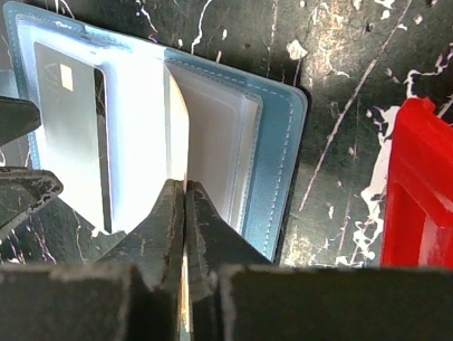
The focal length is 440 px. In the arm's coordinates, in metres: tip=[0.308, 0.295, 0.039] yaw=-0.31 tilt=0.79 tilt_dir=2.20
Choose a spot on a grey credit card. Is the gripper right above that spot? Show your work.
Grey credit card: pixel (71, 86)
Where the gripper would land: (231, 163)
Gap right in the picture ≈ -0.085 m
Gap up in the picture ≈ 0.016 m
Picture right, in the arm's axes = (cos(yaw), sin(yaw)) = (cos(-0.31), sin(-0.31)) = (0.952, -0.305)
Picture up, in the arm's axes = (-sin(yaw), cos(yaw)) = (0.305, 0.952)
Move = gap right * picture right + gap up * picture up = -0.085 * (0.952, -0.305) + 0.016 * (0.305, 0.952) = (-0.076, 0.041) m
Goal = tip + move = (0.308, 0.295) + (-0.076, 0.041) = (0.232, 0.336) m
Length of the move = sqrt((-0.076)^2 + 0.041^2) = 0.086 m
Lined up (within 0.02 m)? 0.086 >= 0.02, so no
